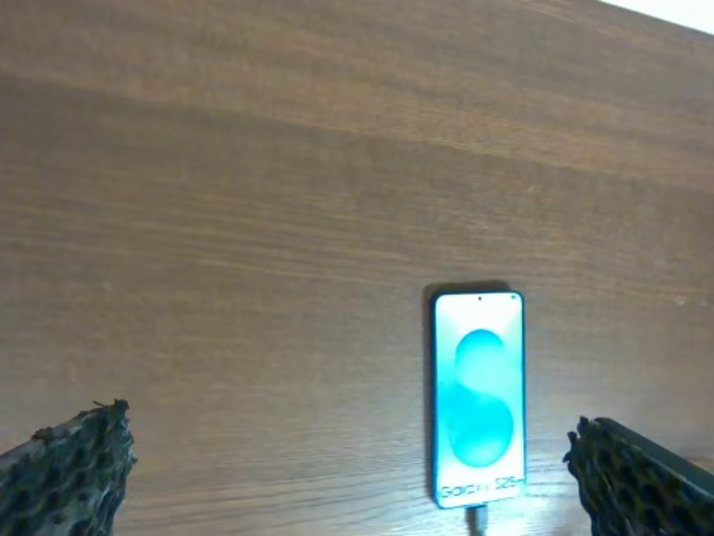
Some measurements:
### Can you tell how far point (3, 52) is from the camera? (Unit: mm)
Its depth is about 282 millimeters.

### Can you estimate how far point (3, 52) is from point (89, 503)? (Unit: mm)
I get 304 millimeters.

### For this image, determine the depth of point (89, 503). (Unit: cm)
It's 8.4 centimeters away.

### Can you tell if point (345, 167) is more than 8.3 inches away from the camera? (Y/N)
Y

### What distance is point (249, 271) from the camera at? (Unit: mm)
The depth is 320 millimeters.

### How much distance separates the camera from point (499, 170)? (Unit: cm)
37.6 centimeters or so.

